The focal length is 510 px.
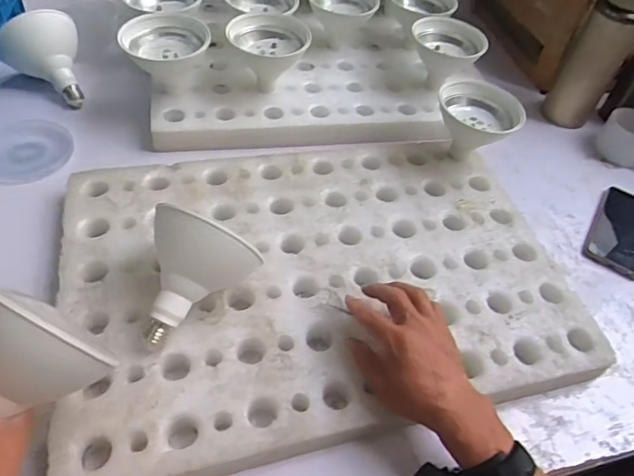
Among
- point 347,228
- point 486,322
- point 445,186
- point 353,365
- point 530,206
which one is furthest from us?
point 530,206

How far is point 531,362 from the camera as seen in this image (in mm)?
539

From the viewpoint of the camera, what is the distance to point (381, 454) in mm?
498

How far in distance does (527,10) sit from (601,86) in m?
0.23

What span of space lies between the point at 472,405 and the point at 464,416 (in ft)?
0.05

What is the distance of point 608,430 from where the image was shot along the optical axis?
53.6cm

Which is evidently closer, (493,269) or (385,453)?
(385,453)

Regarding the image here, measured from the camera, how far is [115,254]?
55.7 centimetres

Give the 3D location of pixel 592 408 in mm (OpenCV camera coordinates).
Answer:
(303, 186, 553)

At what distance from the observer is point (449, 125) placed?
714mm

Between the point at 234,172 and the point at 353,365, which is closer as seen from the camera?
the point at 353,365

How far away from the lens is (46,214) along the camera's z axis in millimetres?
645

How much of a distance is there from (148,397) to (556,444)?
0.40 meters

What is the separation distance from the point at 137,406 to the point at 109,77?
0.57m

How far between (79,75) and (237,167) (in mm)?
326

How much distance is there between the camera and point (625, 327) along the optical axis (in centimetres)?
63.2

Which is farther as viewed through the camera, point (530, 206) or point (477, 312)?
point (530, 206)

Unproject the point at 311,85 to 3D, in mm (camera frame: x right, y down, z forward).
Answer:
(-8, -247, 813)

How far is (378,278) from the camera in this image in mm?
582

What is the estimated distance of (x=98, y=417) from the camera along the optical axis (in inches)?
17.70

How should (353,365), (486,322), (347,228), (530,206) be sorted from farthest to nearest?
(530,206) → (347,228) → (486,322) → (353,365)

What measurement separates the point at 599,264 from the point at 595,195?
165mm

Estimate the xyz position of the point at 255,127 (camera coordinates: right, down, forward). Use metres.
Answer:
(-0.088, -0.160, 0.732)
